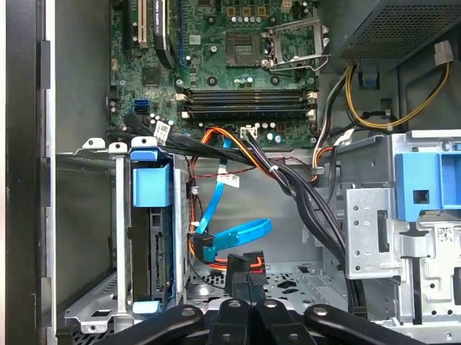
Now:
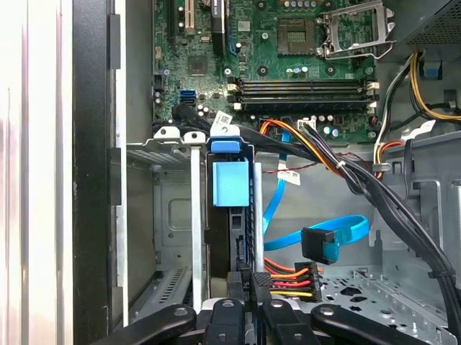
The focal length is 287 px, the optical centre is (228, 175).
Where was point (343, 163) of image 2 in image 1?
[276, 167]
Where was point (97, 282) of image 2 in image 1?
[27, 273]
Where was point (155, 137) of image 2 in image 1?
[83, 147]
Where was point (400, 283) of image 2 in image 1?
[334, 277]
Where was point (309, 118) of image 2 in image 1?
[252, 126]
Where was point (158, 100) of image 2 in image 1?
[113, 109]
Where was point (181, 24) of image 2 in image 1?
[135, 39]
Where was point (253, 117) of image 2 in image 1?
[201, 124]
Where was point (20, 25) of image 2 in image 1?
out of view
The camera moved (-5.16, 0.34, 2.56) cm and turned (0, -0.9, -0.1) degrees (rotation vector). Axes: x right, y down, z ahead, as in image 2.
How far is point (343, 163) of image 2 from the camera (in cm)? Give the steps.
Match in image 1: (276, 167)
Lens distortion: small
Without the rotation = (276, 167) rotated by (0, 0.9, 0.1) degrees = (281, 167)
Parallax in x = 281 - 343 = -62 px
Pixels from centre = 281 - 228 = 53 px
Depth = (focal length × move right - pixels from centre × move ahead) / parallax = (287 × (-5.16) - 53 × 2.56) / (-62) = (-1480.92 - 135.68) / (-62) = -1616.6 / (-62) = 26.1 cm
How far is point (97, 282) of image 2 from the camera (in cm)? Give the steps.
Match in image 1: (27, 273)
Lens distortion: small
Without the rotation = (27, 273) rotated by (0, 0.9, 0.1) degrees = (33, 272)
Parallax in x = 33 - 97 = -64 px
Pixels from centre = 33 - 228 = -195 px
Depth = (focal length × move right - pixels from centre × move ahead) / parallax = (287 × (-5.16) - (-195) × 2.56) / (-64) = (-1480.92 - (-499.2)) / (-64) = -981.72 / (-64) = 15.3 cm
